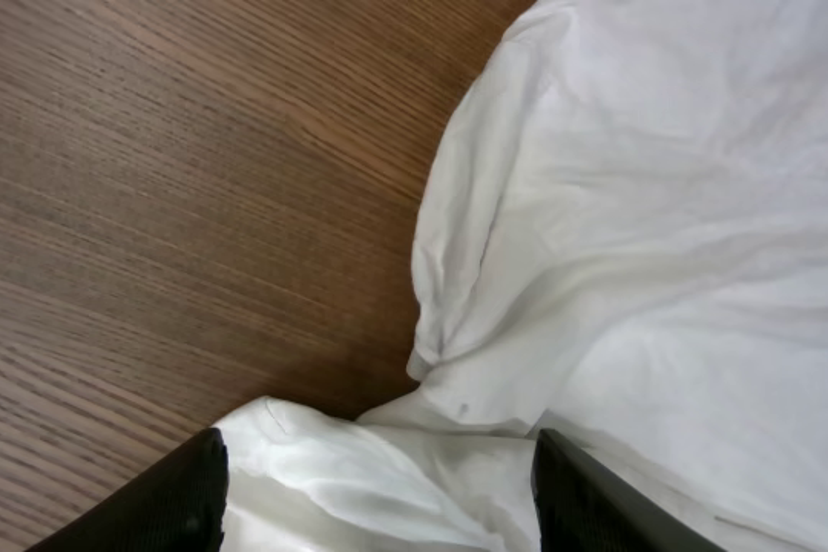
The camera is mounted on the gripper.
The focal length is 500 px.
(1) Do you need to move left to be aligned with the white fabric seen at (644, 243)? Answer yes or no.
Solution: no
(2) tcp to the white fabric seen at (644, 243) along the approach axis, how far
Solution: approx. 14.0 cm
